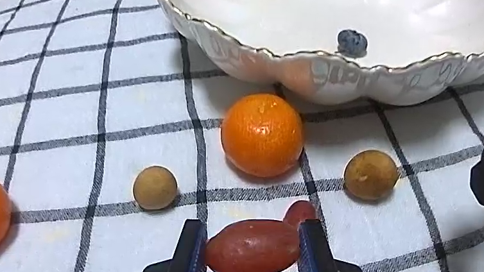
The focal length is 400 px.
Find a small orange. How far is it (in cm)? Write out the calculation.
Location: (261, 130)
Endpoints: (262, 93), (262, 177)
Span in pixels = 177 − 93 = 84 px
Real span ≈ 4.4 cm
Depth = focal length × real span / span in pixels = 400 × 4.4 / 84 = 21.0 cm
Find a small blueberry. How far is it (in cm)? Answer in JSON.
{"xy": [350, 40], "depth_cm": 26.7}
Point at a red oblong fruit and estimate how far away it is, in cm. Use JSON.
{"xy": [250, 249], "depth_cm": 11.1}
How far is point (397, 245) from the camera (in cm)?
18.2
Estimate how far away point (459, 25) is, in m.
0.287
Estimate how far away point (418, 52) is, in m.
0.281
